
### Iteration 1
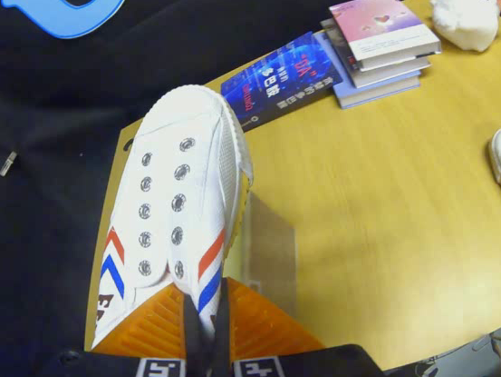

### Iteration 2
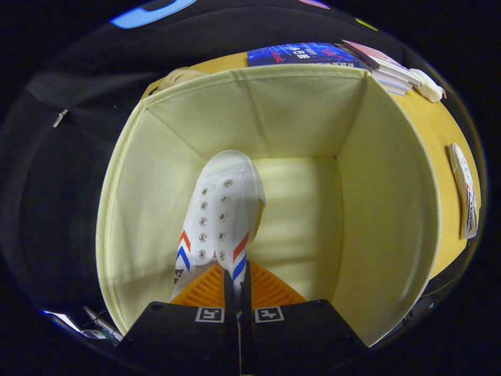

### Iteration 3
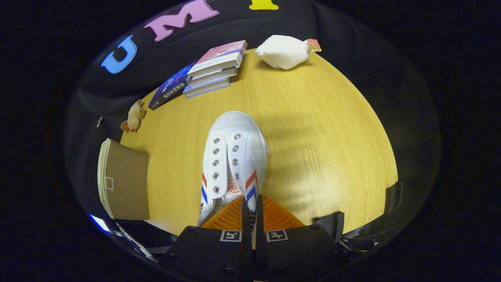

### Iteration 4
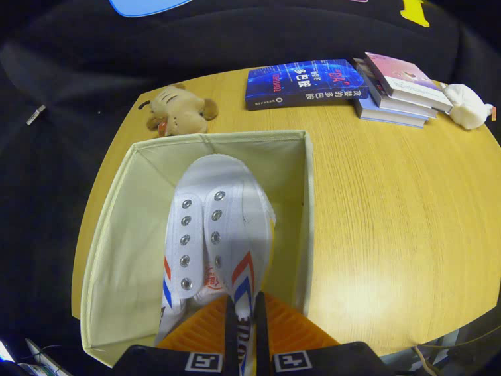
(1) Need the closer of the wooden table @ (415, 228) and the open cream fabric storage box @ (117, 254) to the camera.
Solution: Pretty sure it's the open cream fabric storage box.
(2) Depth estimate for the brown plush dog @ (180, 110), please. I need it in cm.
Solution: 43.2 centimeters, roughly.
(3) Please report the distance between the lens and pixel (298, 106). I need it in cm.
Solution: Roughly 45.5 centimeters.
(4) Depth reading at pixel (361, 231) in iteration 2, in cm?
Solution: Somewhere near 15.0 centimeters.
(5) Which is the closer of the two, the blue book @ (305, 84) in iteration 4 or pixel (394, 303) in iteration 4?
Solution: Pixel (394, 303) in iteration 4 is closer.
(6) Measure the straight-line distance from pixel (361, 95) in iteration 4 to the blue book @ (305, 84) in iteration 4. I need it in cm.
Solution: That's roughly 12.4 centimeters.
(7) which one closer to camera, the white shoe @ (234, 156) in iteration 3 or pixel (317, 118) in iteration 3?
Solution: It looks like the white shoe @ (234, 156) in iteration 3 is nearer.
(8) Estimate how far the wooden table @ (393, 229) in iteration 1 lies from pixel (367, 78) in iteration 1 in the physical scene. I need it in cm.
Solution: It's about 30.1 centimeters.
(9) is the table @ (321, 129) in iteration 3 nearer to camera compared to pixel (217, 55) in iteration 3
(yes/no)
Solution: yes
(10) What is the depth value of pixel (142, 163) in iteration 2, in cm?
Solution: About 14.6 centimeters.
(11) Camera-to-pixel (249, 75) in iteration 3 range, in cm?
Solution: 35.6 centimeters, roughly.
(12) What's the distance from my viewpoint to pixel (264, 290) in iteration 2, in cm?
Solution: Its depth is about 9.0 centimeters.
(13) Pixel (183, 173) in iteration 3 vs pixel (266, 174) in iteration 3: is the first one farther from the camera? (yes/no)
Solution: yes
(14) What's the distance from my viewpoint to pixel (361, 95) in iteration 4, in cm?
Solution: 38.7 centimeters, roughly.
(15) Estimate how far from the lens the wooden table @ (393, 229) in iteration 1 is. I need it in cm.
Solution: The depth is 38.3 centimeters.
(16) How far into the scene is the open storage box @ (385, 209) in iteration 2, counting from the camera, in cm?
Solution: It's roughly 10.6 centimeters from the lens.
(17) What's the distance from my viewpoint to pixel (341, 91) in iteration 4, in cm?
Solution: Pixel (341, 91) in iteration 4 sits about 39.0 centimeters away.
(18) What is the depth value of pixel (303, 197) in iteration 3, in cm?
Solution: Looks like 19.2 centimeters.
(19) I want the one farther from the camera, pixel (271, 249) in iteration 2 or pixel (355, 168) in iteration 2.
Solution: Pixel (271, 249) in iteration 2, by depth.
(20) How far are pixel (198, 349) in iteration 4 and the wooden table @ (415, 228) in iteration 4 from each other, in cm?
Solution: Approximately 35.3 centimeters.
